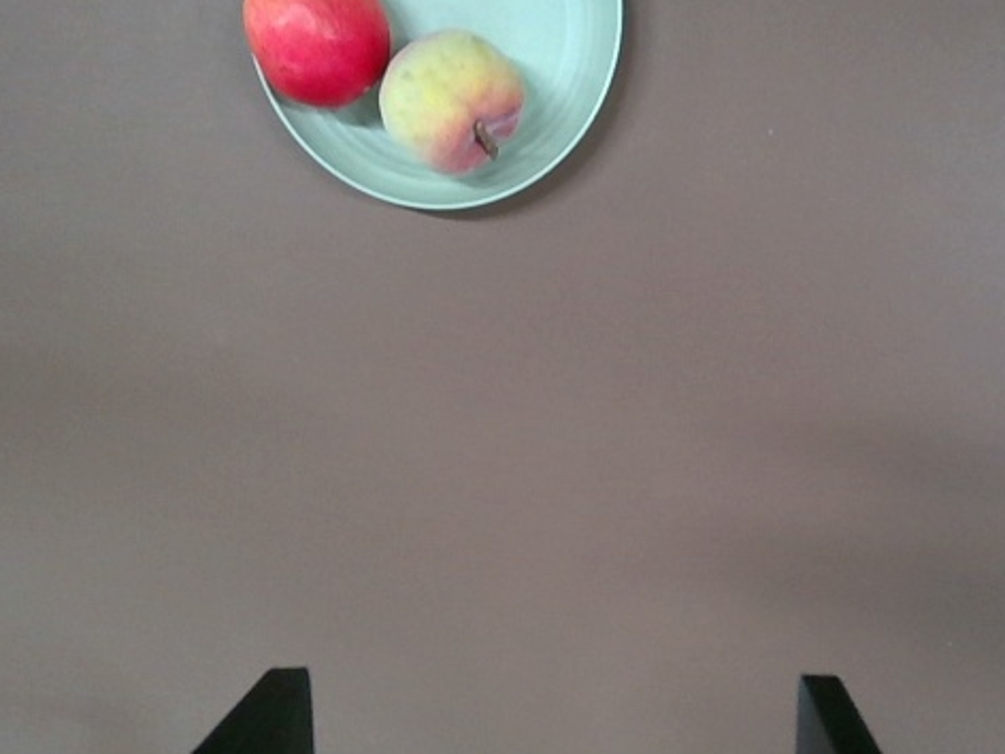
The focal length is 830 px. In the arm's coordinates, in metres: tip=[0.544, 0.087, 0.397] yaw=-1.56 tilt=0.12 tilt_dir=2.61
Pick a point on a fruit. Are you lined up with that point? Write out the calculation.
Fruit: pixel (316, 24)
Going straight down, the gripper lands at: (629, 351)
Gap right in the image ≈ -0.170 m
Gap up in the image ≈ 0.194 m
Image right, in the arm's axes = (cos(yaw), sin(yaw)) = (cos(-1.56), sin(-1.56)) = (0.011, -1.000)
Image up, in the arm's axes = (-sin(yaw), cos(yaw)) = (1.000, 0.011)
Move = gap right × image right + gap up × image up = -0.170 × (0.011, -1.000) + 0.194 × (1.000, 0.011) = (0.192, 0.172) m
Target = tip + move = (0.544, 0.087) + (0.192, 0.172) = (0.736, 0.259) m
Length of the move = √(0.192² + 0.172²) = 0.258 m
Lined up (within 0.02 m)? 0.258 ≥ 0.02, so no
